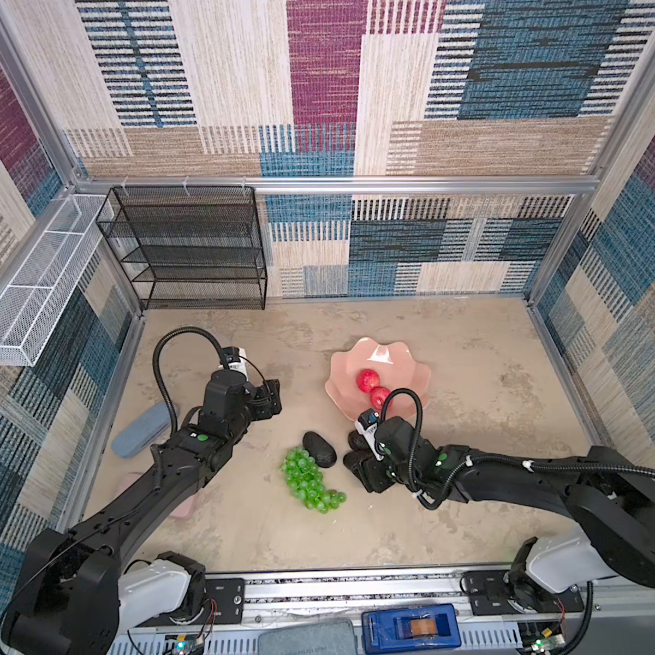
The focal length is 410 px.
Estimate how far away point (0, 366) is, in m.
0.74
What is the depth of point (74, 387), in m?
0.96
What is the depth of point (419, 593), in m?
0.77
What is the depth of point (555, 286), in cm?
117.4
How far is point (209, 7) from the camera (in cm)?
71.0
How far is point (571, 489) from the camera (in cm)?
47.3
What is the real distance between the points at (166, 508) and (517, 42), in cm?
97.7
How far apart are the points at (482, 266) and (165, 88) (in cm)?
91.1
